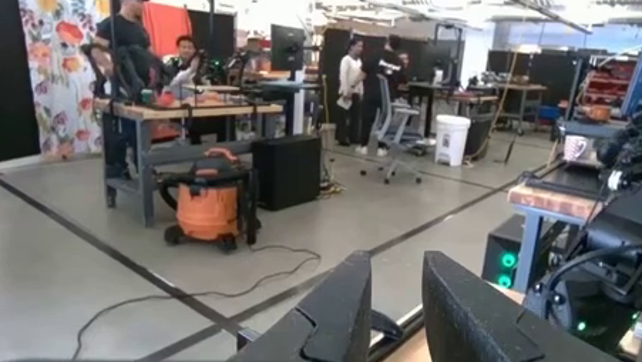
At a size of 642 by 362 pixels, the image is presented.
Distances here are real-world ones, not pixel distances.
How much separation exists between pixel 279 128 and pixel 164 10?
172.0 centimetres

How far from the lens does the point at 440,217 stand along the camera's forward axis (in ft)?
13.572

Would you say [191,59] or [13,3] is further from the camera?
[13,3]

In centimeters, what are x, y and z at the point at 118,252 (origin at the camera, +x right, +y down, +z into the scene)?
(-130.0, 46.7, 308.3)

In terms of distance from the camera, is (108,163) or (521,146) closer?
(108,163)

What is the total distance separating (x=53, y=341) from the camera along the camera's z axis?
7.036 feet

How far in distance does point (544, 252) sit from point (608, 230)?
1.752 metres

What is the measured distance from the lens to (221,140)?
3.991m

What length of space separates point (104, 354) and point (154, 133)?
6.704 feet

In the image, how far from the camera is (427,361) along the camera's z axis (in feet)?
2.202

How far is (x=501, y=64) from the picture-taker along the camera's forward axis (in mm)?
5569

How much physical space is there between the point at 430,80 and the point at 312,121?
1.696m

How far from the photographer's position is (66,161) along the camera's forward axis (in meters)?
5.223

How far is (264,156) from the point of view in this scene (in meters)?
3.933

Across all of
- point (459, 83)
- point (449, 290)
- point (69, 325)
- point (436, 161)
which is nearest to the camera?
point (449, 290)

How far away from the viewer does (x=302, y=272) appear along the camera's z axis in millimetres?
2936

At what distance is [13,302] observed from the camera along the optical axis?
96.11 inches

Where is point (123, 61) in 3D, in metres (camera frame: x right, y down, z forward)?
(-1.433, -0.865, 3.501)

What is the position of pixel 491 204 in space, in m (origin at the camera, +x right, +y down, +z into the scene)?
(1.747, 0.239, 4.575)

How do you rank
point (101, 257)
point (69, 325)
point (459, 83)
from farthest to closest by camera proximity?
point (459, 83), point (101, 257), point (69, 325)

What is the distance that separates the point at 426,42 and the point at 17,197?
4569 millimetres

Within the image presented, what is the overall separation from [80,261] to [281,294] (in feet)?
4.181

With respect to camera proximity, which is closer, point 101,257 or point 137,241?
point 101,257
